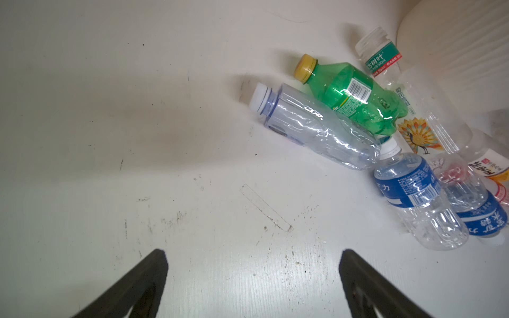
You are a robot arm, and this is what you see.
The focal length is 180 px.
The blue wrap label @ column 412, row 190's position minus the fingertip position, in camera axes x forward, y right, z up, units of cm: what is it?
[13.7, 20.8, 1.2]

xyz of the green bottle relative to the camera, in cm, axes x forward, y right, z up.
[22.3, 11.1, 8.5]

